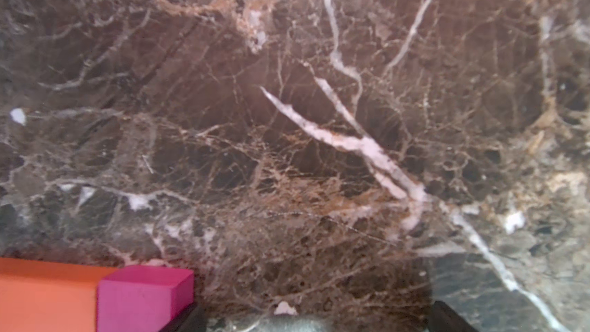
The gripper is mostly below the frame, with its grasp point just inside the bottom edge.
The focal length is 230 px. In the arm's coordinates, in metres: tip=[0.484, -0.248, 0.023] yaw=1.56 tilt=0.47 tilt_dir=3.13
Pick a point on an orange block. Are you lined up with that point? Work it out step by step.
Orange block: pixel (44, 294)
Spot straight below the gripper: (314, 310)
Error right in the image ~ -0.098 m
Error up in the image ~ 0.013 m
Image right, in the arm's axes = (cos(yaw), sin(yaw)) = (cos(1.56), sin(1.56)) = (0.011, 1.000)
Image up, in the arm's axes = (-sin(yaw), cos(yaw)) = (-1.000, 0.011)
Move = error right * image right + error up * image up = -0.098 * (0.011, 1.000) + 0.013 * (-1.000, 0.011) = (-0.014, -0.098) m
Goal = tip + move = (0.484, -0.248) + (-0.014, -0.098) = (0.470, -0.346) m
Length of the move = sqrt((-0.014)**2 + (-0.098)**2) = 0.099 m
Lined up (within 0.02 m)? 0.099 >= 0.02, so no
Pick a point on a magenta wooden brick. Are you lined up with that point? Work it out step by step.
Magenta wooden brick: pixel (145, 294)
Spot straight below the gripper: (314, 310)
Error right in the image ~ -0.060 m
Error up in the image ~ 0.013 m
Image right, in the arm's axes = (cos(yaw), sin(yaw)) = (cos(1.56), sin(1.56)) = (0.011, 1.000)
Image up, in the arm's axes = (-sin(yaw), cos(yaw)) = (-1.000, 0.011)
Move = error right * image right + error up * image up = -0.060 * (0.011, 1.000) + 0.013 * (-1.000, 0.011) = (-0.014, -0.060) m
Goal = tip + move = (0.484, -0.248) + (-0.014, -0.060) = (0.470, -0.308) m
Length of the move = sqrt((-0.014)**2 + (-0.060)**2) = 0.062 m
Lined up (within 0.02 m)? 0.062 >= 0.02, so no
